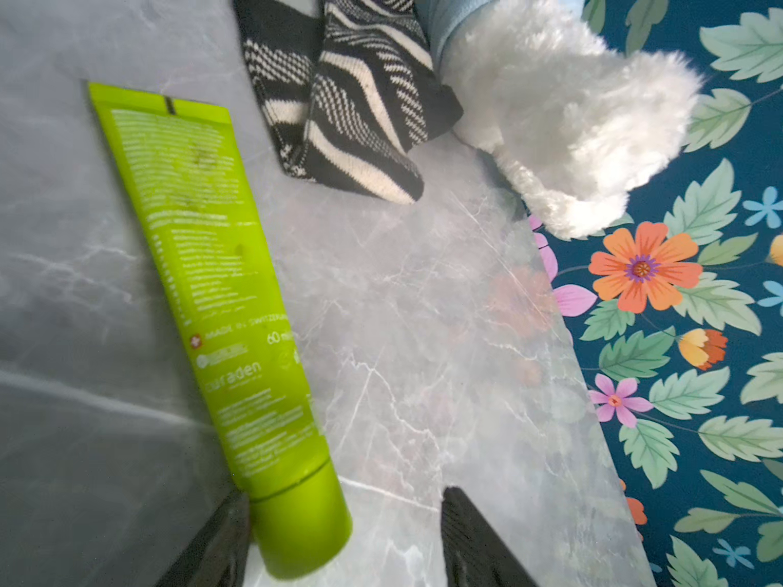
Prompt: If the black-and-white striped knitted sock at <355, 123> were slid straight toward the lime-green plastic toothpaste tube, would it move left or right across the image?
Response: left

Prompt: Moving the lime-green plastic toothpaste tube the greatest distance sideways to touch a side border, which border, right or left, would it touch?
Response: right

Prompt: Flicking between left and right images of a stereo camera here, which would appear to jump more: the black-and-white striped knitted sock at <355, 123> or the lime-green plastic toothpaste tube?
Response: the lime-green plastic toothpaste tube

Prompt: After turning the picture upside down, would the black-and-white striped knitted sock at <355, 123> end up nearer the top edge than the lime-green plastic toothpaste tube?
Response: no

